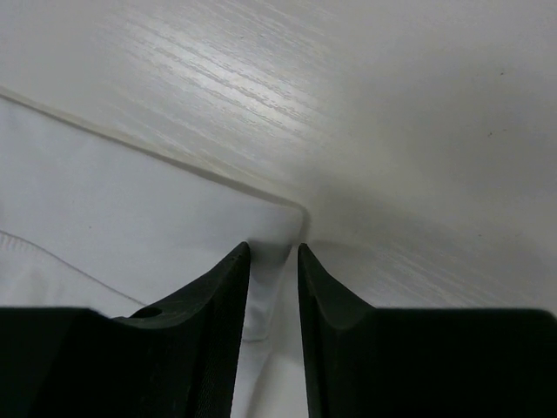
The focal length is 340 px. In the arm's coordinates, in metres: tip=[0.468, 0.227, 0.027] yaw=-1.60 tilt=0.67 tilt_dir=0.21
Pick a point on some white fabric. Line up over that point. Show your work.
White fabric: at (109, 226)
Going straight down, the gripper lands at: (275, 245)
Offset right in the picture ≈ -0.084 m
Offset up in the picture ≈ 0.005 m
Picture right, in the arm's axes = (cos(yaw), sin(yaw)) = (cos(-1.60), sin(-1.60)) = (-0.029, -1.000)
Picture up, in the arm's axes = (-sin(yaw), cos(yaw)) = (1.000, -0.029)
Move = offset right * picture right + offset up * picture up = -0.084 * (-0.029, -1.000) + 0.005 * (1.000, -0.029) = (0.007, 0.084) m
Target = tip + move = (0.468, 0.227) + (0.007, 0.084) = (0.475, 0.311) m
Distance to move = sqrt(0.007^2 + 0.084^2) = 0.084 m
Lined up to begin with (within 0.02 m)? 0.084 >= 0.02, so no
